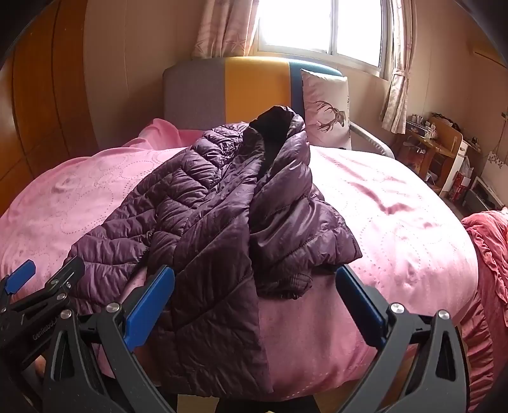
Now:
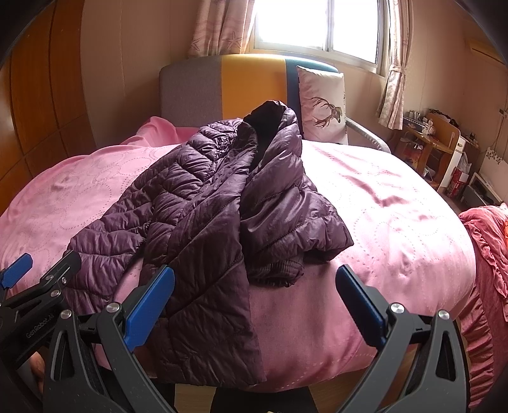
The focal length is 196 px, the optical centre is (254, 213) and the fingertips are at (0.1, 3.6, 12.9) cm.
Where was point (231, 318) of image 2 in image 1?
[240, 333]
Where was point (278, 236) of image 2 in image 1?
[289, 250]
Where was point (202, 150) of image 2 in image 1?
[207, 156]
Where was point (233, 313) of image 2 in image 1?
[242, 329]
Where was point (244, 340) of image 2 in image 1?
[253, 354]
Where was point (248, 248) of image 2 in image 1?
[258, 264]
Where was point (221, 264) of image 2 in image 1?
[231, 279]
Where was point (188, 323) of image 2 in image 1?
[196, 338]
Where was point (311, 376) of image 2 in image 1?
[316, 385]
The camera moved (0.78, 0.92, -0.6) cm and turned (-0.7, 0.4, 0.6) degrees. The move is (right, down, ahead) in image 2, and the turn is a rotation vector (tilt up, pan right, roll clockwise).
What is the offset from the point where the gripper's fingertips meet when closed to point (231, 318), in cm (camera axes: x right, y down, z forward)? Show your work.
In image 1: (240, 333)
Lens distortion: too large to triangulate
Depth by eye ≈ 14.3 cm
Right of the camera ≈ -1.8 cm
Down from the camera ≈ 8.6 cm
Offset = (right, down, depth) - fingertips = (-1.8, 8.6, 14.3) - (0.1, 3.6, 12.9) = (-1.9, 5.0, 1.4) cm
Between the fingers? no
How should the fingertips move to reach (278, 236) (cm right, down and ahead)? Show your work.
In image 1: (289, 250)
Lens distortion: too large to triangulate
Depth by eye ≈ 16.3 cm
Right of the camera = (x - centre x) * depth / focal length = (278 - 254) * 16.3 / 196 = 2.0 cm
Down from the camera = (y - centre y) * depth / focal length = (236 - 213) * 16.3 / 196 = 1.9 cm
Offset = (right, down, depth) - fingertips = (2.0, 1.9, 16.3) - (0.1, 3.6, 12.9) = (1.9, -1.7, 3.4) cm
Between the fingers? no
